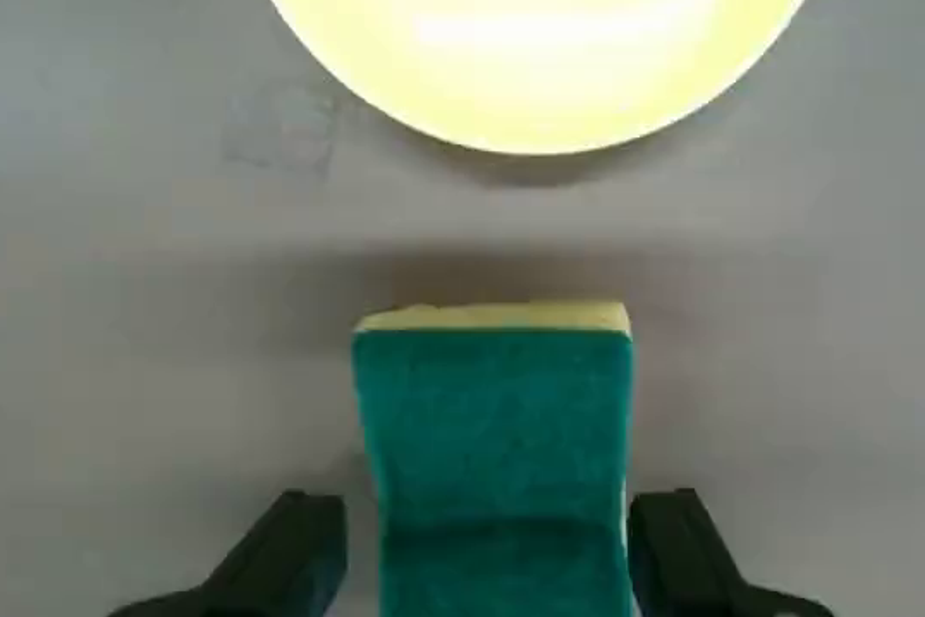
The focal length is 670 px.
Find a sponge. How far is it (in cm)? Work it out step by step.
Pixel: (492, 404)
Opposite edges: (379, 500), (623, 491)
Span in pixels = √((623 - 379)² + (500 - 491)²) = 244 px
Physical span ≈ 6.1 cm
Distance from the camera = focal length × physical span / span in pixels = 670 × 6.1 / 244 = 16.7 cm
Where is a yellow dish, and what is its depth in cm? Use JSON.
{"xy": [516, 14], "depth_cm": 16.7}
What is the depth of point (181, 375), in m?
0.191
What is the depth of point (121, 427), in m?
0.194
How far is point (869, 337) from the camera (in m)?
0.188
